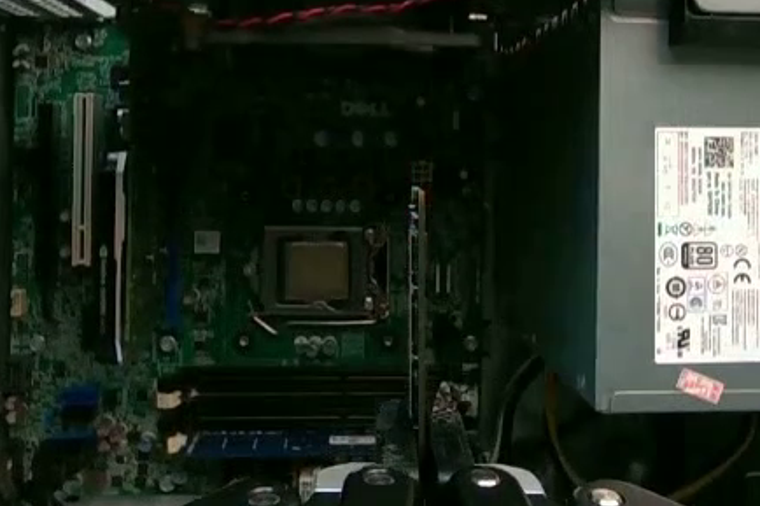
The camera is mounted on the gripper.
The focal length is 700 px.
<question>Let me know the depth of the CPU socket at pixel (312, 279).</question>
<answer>In camera coordinates, the CPU socket at pixel (312, 279) has a depth of 35.6 cm.</answer>
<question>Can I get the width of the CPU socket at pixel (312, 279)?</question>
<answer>The estimated width of the CPU socket at pixel (312, 279) is 5.3 cm.</answer>
